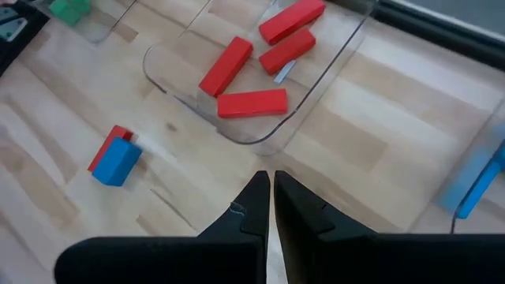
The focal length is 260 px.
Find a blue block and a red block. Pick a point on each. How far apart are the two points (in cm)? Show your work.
Blue block: pixel (120, 158), depth: about 33.7 cm
Red block: pixel (230, 62), depth: about 35.0 cm
Gap across the image: about 19.5 cm
Depth gap = 35.0 - 33.7 = 1.3 cm
Total distance = sqrt(gap across the image^2 + depth gap^2) = sqrt(19.5^2 + 1.3^2) = 19.5 cm
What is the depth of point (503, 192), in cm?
25.8
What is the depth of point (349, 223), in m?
0.064
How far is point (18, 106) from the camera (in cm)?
44.5
